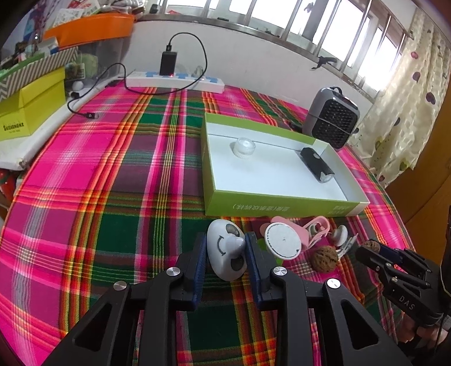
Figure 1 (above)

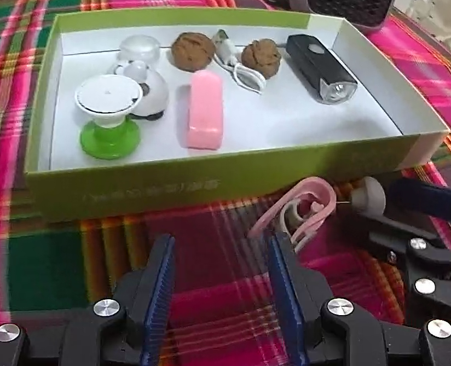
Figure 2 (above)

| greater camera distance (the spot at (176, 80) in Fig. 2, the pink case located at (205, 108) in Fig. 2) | the spot at (176, 80) in Fig. 2 |
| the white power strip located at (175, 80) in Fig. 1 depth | 0.370 m |
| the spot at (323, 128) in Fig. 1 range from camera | 0.322 m |
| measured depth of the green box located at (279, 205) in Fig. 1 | 0.162 m |
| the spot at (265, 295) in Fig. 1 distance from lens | 0.063 m |
